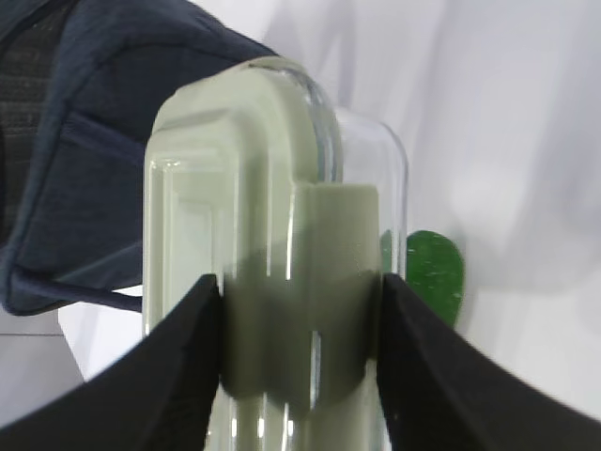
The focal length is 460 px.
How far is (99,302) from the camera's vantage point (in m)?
0.279

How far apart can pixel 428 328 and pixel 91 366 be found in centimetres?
65.4

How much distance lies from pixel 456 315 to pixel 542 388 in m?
0.047

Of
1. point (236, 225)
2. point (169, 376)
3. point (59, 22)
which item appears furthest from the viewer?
point (59, 22)

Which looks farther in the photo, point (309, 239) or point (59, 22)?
point (59, 22)

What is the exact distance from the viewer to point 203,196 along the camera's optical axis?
11.6cm

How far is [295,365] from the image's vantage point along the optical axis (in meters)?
0.094

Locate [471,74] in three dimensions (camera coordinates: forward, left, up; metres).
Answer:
(0.258, -0.094, 0.074)

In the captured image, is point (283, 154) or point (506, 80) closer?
point (283, 154)

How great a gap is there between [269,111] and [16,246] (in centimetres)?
20.8

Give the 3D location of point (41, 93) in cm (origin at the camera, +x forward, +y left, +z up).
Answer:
(20.7, 11.6, 5.1)

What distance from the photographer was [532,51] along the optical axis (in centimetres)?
23.3

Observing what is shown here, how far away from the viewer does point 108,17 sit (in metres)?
0.209

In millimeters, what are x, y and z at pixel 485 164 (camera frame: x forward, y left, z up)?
(243, -96, 23)

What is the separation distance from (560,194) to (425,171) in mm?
76

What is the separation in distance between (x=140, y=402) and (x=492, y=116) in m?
0.229

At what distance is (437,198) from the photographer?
0.860ft

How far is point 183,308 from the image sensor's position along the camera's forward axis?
99 mm

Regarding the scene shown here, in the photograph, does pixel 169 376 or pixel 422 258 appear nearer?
pixel 169 376

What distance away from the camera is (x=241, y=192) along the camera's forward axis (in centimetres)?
10.0

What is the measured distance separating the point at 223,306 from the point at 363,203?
1.59 inches

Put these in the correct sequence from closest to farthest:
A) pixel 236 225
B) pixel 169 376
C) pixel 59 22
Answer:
pixel 169 376, pixel 236 225, pixel 59 22

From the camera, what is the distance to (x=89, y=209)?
25.2 centimetres
